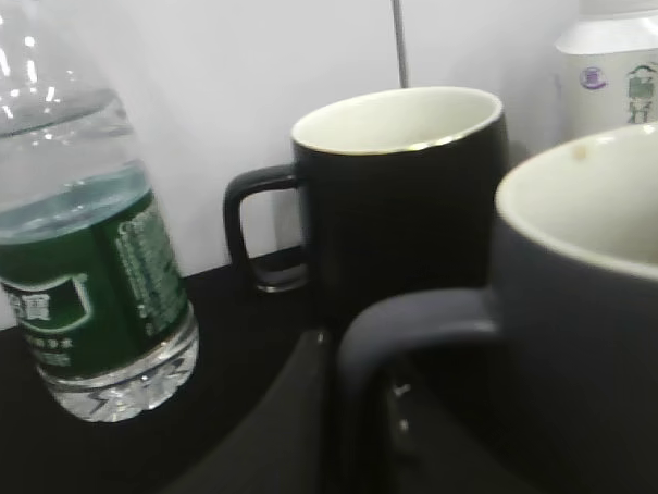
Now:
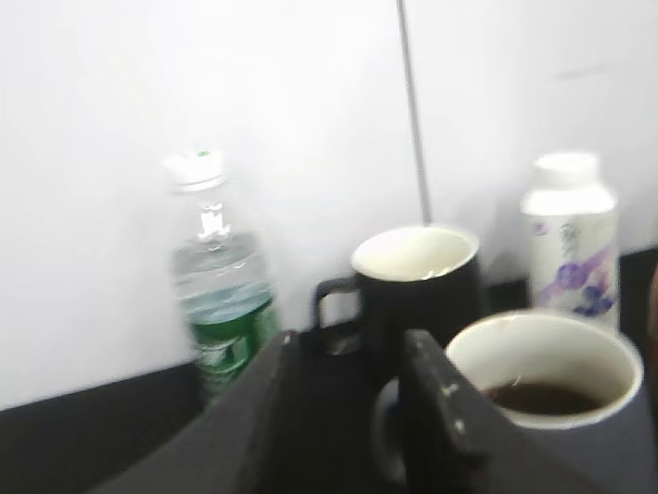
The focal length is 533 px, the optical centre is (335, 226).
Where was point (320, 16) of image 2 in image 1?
out of view
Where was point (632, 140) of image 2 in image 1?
out of view
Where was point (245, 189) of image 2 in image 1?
[113, 33]
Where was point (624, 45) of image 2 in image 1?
out of view
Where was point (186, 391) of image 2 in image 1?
[33, 360]
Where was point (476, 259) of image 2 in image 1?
[501, 123]
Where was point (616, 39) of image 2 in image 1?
out of view
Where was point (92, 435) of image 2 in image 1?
out of view
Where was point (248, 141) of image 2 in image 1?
out of view
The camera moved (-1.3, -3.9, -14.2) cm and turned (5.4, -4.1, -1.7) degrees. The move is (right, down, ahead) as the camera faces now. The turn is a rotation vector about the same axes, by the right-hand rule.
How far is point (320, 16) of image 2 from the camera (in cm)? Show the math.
In image 1: out of view, so can't triangulate
Depth by eye: about 37.9 cm
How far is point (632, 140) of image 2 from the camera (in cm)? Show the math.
In image 1: out of view, so can't triangulate
Depth by eye: about 46.6 cm
